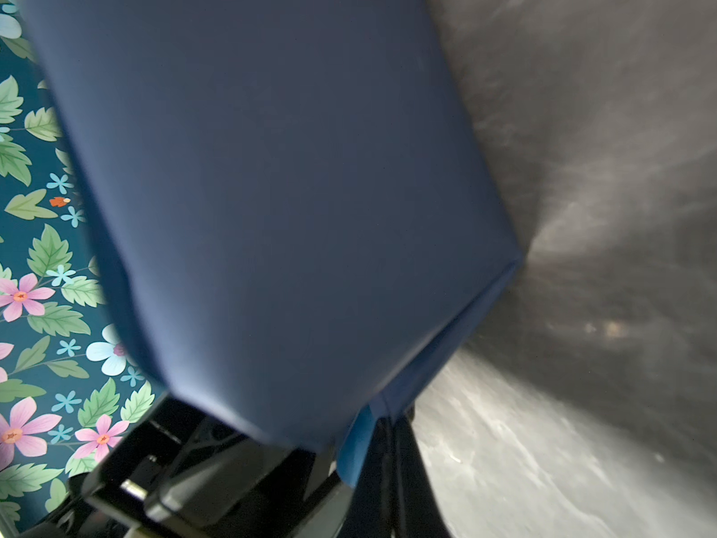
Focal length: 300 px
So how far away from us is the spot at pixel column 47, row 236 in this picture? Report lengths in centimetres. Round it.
56
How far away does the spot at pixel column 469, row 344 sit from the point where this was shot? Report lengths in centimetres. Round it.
11
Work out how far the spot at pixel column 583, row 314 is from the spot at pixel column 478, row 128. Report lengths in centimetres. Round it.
5
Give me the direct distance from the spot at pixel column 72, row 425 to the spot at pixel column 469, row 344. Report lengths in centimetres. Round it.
75
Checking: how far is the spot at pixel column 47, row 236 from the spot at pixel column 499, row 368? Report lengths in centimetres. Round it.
73
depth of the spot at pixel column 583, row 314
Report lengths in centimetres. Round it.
7
